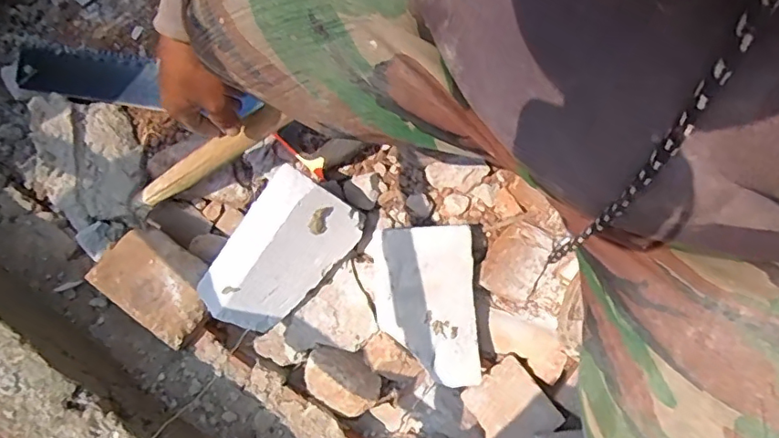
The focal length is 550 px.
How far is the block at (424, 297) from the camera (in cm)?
71.1
